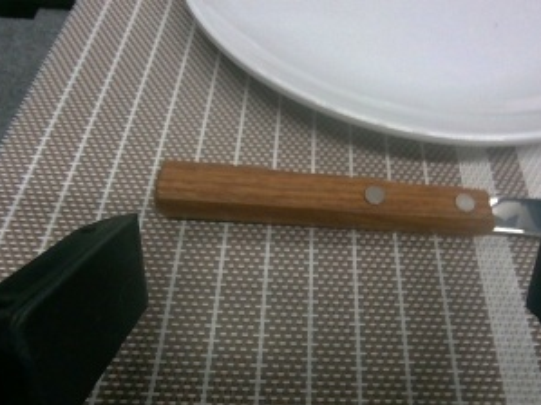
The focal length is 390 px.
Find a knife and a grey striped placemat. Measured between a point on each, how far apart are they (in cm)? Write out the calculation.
Knife: pixel (203, 192), depth ~ 11.0 cm
Grey striped placemat: pixel (328, 329), depth ~ 10.5 cm
Gap across the image ~ 5.1 cm
Depth gap = 11.0 - 10.5 = 0.5 cm
Distance = sqrt(gap across the image**2 + depth gap**2) = sqrt(5.1**2 + 0.5**2) = 5.1 cm
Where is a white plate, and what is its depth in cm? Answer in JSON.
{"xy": [474, 73], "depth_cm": 15.6}
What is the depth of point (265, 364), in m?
0.100
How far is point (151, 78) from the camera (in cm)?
14.7
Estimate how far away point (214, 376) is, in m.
0.097
